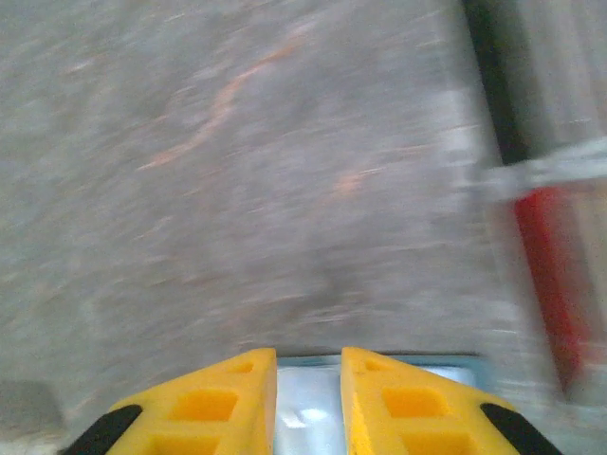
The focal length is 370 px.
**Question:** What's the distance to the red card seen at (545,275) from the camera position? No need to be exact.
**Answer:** 20 cm

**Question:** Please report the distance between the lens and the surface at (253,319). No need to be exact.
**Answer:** 28 cm

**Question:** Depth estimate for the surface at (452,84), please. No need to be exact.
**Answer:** 20 cm

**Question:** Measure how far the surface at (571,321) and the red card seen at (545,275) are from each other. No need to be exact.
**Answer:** 3 cm

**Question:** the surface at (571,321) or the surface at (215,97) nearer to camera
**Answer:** The surface at (571,321)

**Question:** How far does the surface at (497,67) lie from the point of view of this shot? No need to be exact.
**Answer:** 19 cm

